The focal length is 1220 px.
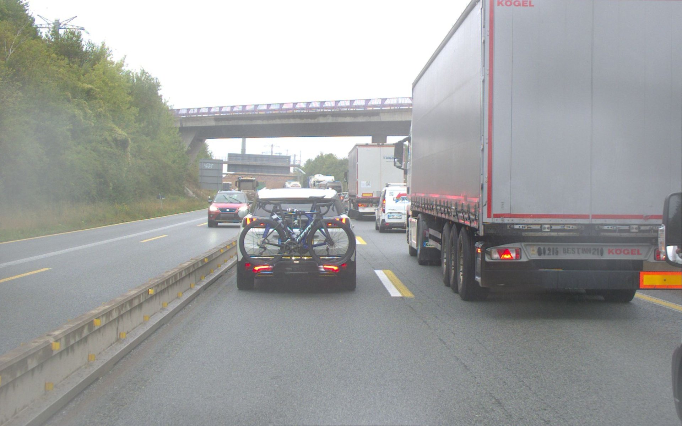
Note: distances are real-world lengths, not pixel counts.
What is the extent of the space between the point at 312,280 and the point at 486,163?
12.8ft

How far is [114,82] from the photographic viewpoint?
74255 millimetres

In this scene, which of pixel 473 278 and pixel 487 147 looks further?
pixel 473 278

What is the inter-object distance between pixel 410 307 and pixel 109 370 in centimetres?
697

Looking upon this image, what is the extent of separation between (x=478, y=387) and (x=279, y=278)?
7849 mm

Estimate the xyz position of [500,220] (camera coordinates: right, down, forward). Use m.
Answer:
(1.87, 0.13, 14.02)

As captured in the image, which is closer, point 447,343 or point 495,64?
point 447,343

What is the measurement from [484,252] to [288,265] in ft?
12.7

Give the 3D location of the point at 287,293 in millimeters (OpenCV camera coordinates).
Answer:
(-724, 1190, 17294)

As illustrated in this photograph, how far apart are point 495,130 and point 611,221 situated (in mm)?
1691

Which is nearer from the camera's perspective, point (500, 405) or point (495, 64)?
point (500, 405)

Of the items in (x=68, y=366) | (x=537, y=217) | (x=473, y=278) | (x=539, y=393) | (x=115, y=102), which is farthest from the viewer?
(x=115, y=102)

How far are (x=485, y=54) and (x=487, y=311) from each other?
2959mm

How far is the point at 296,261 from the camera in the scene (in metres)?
17.5

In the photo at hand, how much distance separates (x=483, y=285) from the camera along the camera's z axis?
46.1 feet

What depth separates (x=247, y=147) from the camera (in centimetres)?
1703

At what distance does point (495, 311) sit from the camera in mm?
14120

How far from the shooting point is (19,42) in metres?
69.3

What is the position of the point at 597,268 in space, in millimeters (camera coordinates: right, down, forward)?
(3594, 834, 16928)

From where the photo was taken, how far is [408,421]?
26.8 feet

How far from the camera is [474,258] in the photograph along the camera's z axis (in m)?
17.3

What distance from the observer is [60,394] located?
26.5 feet

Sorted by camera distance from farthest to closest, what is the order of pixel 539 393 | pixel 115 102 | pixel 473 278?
pixel 115 102 > pixel 473 278 > pixel 539 393
